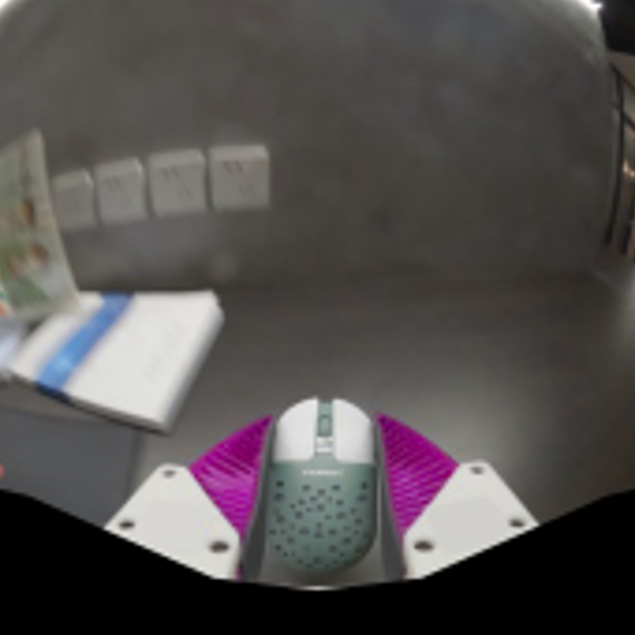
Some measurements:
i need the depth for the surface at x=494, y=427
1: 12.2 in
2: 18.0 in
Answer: 1
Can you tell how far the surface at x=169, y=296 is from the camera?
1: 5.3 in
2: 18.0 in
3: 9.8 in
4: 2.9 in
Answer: 2
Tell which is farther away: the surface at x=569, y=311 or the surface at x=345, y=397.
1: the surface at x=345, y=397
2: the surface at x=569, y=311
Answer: 2
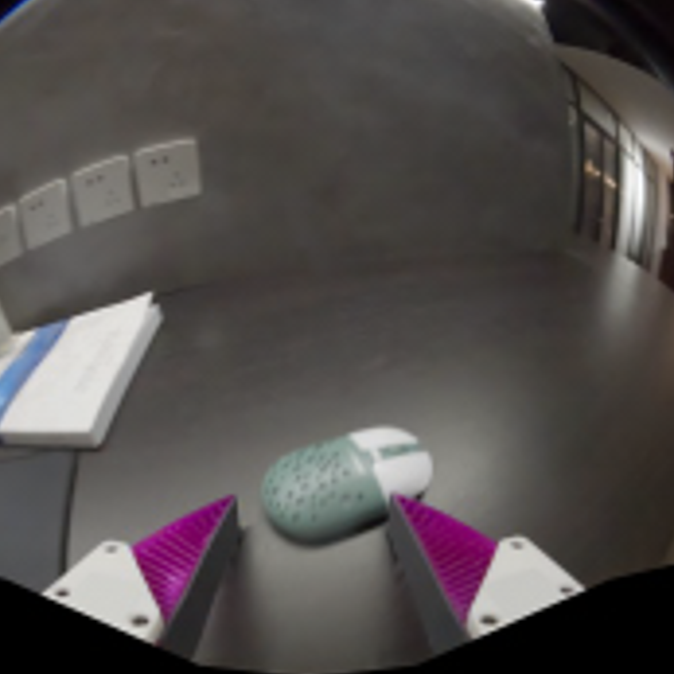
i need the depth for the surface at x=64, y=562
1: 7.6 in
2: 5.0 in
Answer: 2
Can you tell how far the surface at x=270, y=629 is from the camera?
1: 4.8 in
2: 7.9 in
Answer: 1
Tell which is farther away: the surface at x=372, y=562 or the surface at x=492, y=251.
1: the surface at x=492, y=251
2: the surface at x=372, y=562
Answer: 1
